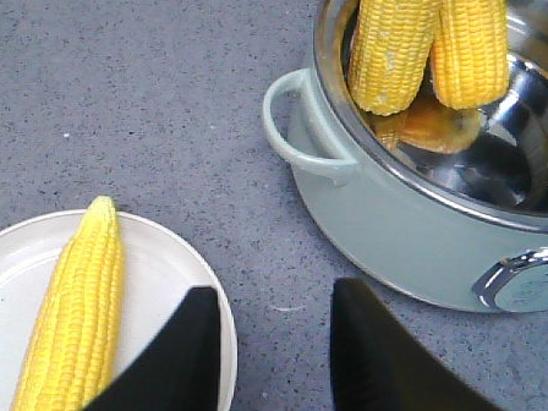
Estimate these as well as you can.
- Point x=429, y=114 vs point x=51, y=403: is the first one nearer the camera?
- No.
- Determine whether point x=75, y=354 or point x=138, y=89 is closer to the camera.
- Looks like point x=75, y=354.
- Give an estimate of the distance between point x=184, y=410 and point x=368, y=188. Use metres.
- Looks like 0.27 meters.
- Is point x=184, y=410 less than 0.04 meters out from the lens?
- No.
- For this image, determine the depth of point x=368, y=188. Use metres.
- It's about 0.34 meters away.
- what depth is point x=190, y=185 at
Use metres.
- Close to 0.45 meters.
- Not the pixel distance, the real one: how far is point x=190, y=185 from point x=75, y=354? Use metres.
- roughly 0.16 meters
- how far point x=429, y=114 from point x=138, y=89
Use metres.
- That's roughly 0.23 meters.
